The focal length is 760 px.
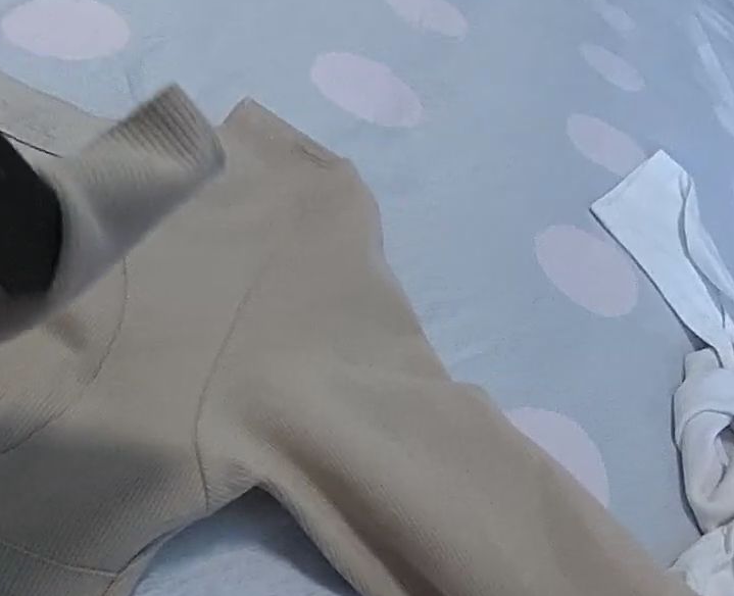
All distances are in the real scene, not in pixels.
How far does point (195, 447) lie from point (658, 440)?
0.245 meters

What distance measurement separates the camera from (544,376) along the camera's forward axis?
367 millimetres

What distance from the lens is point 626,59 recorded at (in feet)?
2.207

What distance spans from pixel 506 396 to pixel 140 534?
0.603ft

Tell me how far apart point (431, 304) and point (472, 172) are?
0.386ft

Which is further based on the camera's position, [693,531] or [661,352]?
[661,352]

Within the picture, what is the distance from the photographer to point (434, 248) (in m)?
0.392

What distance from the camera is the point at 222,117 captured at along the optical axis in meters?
0.395

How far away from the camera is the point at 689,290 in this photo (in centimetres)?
46.5

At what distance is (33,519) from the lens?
22.3cm

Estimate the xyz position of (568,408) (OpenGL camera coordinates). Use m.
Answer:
(0.098, -0.050, -0.361)

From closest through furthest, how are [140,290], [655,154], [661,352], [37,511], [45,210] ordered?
[45,210], [37,511], [140,290], [661,352], [655,154]

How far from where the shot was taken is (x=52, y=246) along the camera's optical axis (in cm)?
12.9

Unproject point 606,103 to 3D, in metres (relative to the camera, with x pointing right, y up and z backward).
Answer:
(0.196, 0.163, -0.590)

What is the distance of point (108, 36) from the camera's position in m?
0.408

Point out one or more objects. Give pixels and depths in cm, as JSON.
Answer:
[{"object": "cuff", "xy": [150, 153], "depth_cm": 15.1}, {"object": "outstretched sleeve", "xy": [467, 510], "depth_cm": 25.8}]

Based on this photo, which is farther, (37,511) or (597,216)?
(597,216)
